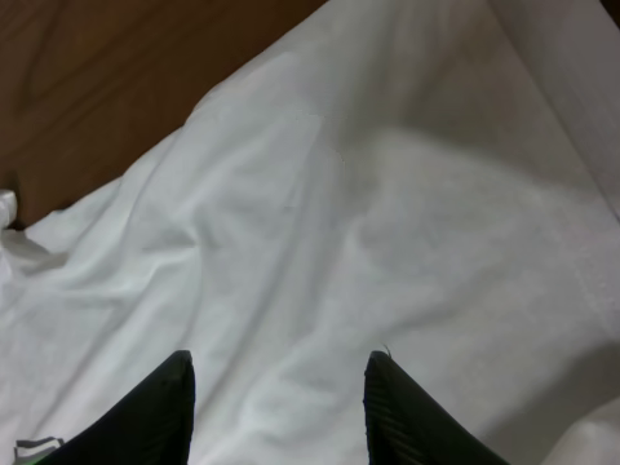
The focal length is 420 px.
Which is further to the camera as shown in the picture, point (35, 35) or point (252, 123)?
point (35, 35)

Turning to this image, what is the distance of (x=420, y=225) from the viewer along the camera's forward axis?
0.605ft

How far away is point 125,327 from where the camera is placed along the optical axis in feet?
0.883

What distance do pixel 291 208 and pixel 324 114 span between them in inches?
1.90

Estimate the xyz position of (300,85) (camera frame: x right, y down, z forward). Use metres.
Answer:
(-0.005, -0.072, 0.204)

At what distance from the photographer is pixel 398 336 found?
0.191 meters

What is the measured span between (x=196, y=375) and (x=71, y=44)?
0.238m

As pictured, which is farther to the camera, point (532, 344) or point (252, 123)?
point (252, 123)

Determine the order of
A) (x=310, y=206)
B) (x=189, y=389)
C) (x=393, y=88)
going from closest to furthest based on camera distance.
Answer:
(x=189, y=389)
(x=393, y=88)
(x=310, y=206)

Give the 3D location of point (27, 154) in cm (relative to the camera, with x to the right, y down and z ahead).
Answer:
(-21.7, -6.0, 30.6)

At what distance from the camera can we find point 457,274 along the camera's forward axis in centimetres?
17.9

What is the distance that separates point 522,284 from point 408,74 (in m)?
0.098

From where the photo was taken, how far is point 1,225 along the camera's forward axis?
328 millimetres

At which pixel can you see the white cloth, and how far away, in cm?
(389,221), 19.0 cm

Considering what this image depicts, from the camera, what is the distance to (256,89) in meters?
0.215

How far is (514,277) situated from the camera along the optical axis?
17.0 cm

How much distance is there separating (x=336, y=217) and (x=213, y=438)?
151mm

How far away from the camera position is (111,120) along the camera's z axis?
26.3 cm
